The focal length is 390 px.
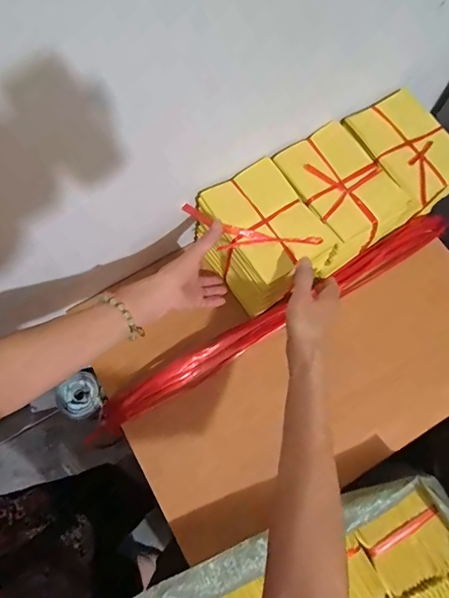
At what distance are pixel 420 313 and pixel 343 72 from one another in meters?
0.383

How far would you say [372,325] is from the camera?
626 millimetres

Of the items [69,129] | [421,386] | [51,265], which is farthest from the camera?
[421,386]

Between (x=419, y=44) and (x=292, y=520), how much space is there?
58.9cm

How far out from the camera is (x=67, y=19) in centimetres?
30.3

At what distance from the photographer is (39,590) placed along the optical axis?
43.6 cm

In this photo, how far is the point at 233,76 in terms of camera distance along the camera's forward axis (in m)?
0.472

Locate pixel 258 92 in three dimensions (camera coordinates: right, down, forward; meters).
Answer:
(0.044, -0.266, 0.505)

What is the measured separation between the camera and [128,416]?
22.92 inches

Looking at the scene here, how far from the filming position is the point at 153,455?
1.886 ft

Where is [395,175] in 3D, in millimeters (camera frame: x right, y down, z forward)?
(237, -172, 545)

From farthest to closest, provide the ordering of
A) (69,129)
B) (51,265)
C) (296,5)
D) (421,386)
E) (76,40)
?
(421,386)
(51,265)
(296,5)
(69,129)
(76,40)

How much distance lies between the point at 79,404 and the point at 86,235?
0.534m

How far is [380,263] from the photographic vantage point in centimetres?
63.1

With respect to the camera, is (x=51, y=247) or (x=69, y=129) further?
(x=51, y=247)

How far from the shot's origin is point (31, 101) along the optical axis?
0.337 meters

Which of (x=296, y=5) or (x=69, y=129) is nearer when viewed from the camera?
(x=69, y=129)

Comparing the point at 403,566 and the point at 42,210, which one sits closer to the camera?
the point at 42,210

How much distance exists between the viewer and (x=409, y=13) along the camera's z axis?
48.9 cm

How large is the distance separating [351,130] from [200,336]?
384mm

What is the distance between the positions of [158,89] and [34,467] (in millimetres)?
1273

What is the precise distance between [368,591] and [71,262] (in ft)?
1.925

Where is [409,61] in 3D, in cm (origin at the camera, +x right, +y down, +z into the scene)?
(25.2, -32.4, 53.5)
